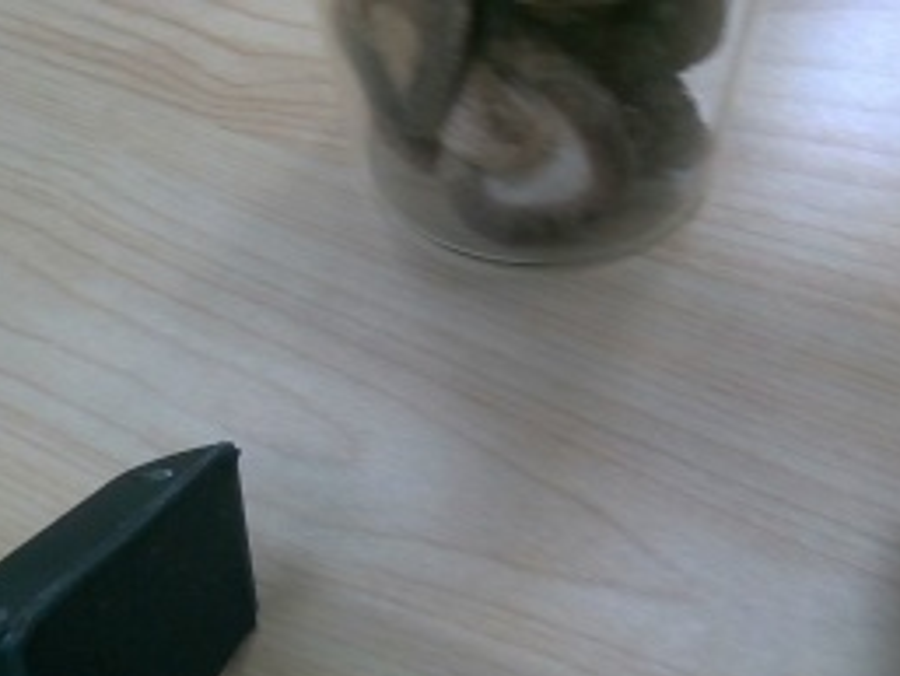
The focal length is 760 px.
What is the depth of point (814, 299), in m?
0.120
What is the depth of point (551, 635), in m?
0.095
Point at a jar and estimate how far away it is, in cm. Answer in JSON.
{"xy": [544, 99], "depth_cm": 10.1}
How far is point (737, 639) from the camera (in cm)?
9.5
